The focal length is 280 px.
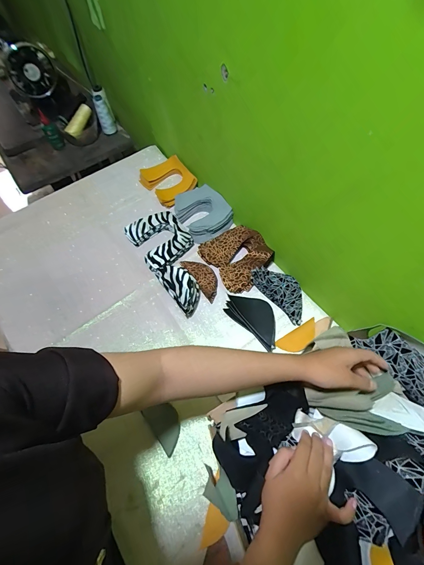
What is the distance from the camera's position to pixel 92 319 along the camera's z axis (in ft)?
2.026

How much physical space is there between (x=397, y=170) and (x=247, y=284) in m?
0.345

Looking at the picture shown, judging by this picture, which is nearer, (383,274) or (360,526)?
(360,526)

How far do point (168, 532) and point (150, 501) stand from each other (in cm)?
5.2

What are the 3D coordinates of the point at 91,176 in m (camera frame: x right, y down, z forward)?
(-0.353, -0.313, 0.824)

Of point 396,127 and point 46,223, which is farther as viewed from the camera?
point 46,223

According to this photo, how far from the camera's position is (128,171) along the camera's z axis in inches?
32.88

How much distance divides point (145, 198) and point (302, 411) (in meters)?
0.671

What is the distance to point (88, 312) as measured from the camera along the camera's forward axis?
63.1 centimetres

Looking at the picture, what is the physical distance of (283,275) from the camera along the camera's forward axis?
64.8 cm

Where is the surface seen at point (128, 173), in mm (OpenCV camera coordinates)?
(-248, -323, 831)

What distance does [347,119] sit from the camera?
0.409m

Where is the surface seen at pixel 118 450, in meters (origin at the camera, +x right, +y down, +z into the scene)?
(-0.164, 0.297, 0.494)

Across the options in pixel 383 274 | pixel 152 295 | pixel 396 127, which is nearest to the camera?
pixel 396 127

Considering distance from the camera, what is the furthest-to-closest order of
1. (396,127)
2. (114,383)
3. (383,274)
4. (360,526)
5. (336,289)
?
(336,289)
(383,274)
(396,127)
(360,526)
(114,383)

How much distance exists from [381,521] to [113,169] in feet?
3.111

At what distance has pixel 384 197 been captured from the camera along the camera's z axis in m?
0.462

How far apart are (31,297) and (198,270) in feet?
1.284

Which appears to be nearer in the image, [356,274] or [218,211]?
[356,274]

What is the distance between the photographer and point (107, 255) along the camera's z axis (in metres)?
0.714

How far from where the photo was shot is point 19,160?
0.874 meters

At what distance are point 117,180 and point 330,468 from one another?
0.834 metres

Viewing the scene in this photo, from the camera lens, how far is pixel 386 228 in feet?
1.586
